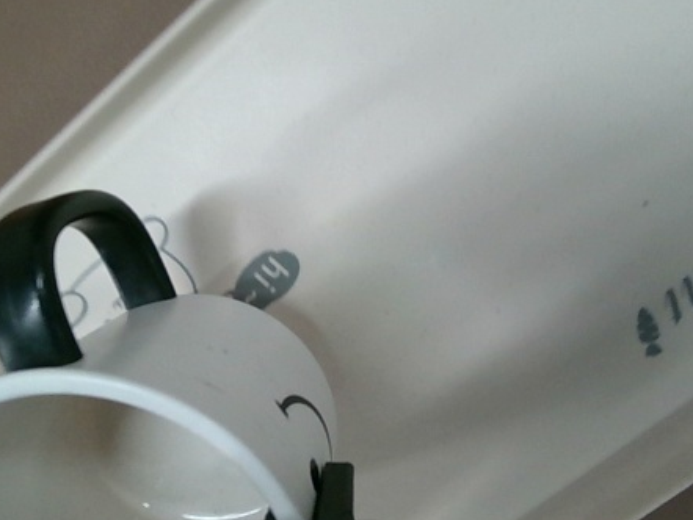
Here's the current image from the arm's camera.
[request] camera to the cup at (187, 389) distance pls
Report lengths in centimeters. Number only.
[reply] 12.4
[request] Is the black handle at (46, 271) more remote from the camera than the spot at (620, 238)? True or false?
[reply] false
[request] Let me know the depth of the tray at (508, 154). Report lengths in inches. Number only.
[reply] 8.0
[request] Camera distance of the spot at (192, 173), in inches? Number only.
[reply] 8.4
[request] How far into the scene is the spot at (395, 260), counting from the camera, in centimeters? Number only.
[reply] 20.9
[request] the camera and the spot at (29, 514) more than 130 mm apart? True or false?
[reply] true
